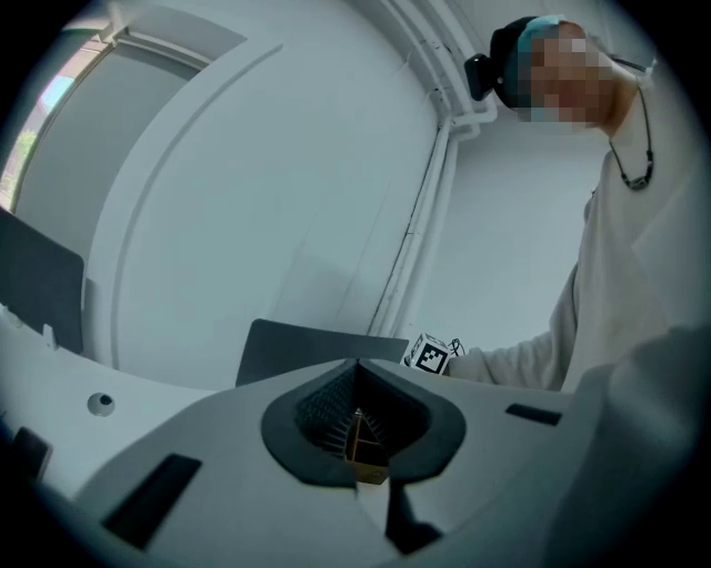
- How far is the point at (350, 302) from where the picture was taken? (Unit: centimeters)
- 74 centimeters
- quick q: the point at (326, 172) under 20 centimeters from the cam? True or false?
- False
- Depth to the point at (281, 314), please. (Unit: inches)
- 21 inches
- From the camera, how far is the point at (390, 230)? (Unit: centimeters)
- 82 centimeters
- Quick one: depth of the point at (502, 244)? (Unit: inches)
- 36 inches
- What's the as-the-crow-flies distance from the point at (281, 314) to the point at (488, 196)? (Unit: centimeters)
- 158 centimeters
